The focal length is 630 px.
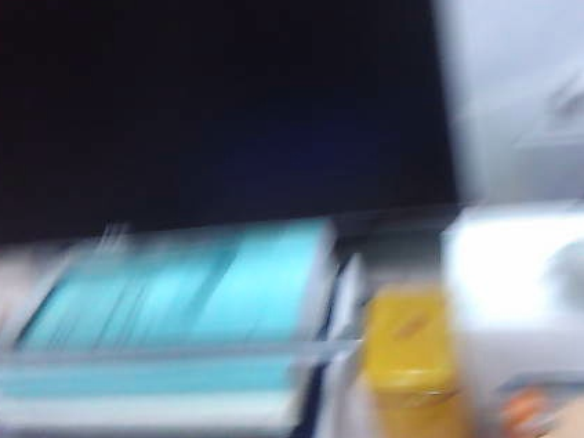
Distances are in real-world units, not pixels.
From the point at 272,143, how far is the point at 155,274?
24.1 centimetres

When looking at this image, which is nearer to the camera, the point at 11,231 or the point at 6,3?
the point at 6,3

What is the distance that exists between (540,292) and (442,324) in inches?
3.02

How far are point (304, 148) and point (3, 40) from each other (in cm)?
19.0

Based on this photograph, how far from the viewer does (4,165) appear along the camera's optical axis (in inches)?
17.92

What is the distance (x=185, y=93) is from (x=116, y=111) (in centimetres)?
5.1

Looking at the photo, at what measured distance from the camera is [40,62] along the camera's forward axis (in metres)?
0.395

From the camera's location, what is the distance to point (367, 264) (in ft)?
2.173

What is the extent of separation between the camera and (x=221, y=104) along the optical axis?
14.94 inches

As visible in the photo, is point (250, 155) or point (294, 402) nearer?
point (250, 155)

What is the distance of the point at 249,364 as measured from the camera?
458mm

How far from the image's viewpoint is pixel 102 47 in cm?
37.8

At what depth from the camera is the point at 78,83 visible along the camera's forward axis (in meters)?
0.397

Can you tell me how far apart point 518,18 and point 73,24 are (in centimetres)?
37.0

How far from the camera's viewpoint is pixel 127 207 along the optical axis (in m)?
0.451

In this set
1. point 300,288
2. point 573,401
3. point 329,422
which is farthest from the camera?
point 300,288

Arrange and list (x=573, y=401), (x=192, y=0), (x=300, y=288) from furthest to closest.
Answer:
1. (x=300, y=288)
2. (x=573, y=401)
3. (x=192, y=0)

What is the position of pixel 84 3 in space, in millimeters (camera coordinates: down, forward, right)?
(-120, 364, -115)

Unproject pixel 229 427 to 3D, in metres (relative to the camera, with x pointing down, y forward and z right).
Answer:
(0.157, 0.476, -0.046)

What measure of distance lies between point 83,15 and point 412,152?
20.3cm

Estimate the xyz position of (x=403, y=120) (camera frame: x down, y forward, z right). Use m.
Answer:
(-0.056, 0.358, 0.064)

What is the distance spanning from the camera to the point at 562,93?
57.0cm

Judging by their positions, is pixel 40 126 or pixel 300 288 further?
pixel 300 288
